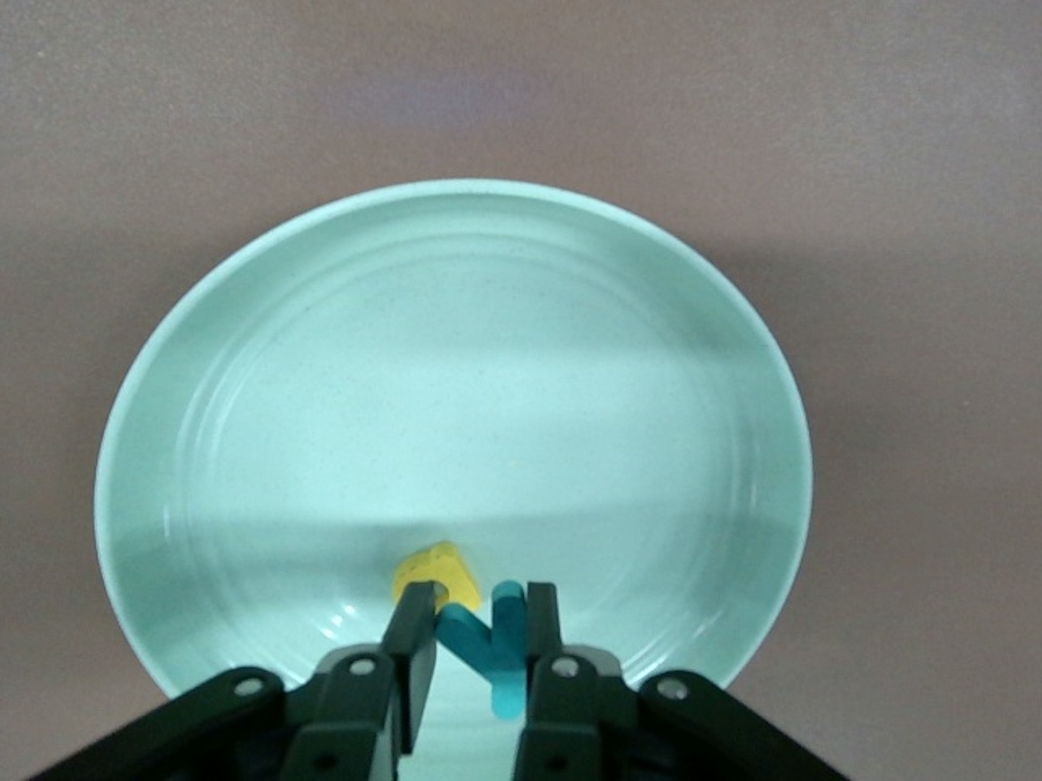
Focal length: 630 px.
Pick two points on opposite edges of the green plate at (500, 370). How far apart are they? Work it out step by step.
Physical span ≈ 18.6 cm
Edge pixels: (103, 441), (806, 428)
Apparent span = √((806 − 103)² + (441 − 428)²) = 703 px
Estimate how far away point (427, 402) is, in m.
0.187
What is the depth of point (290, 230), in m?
0.144
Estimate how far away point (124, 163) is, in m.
0.160
